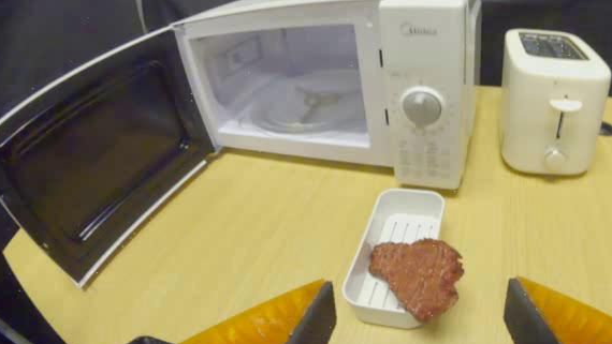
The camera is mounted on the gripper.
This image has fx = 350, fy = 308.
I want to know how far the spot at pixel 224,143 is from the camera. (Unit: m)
0.557 meters
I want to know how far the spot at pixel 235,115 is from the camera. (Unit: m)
0.576 meters
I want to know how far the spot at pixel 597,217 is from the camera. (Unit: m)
0.291 meters
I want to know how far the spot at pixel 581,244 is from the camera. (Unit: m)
0.272 meters
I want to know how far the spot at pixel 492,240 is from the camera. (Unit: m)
0.323 meters
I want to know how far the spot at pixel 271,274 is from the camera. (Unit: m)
0.354 meters
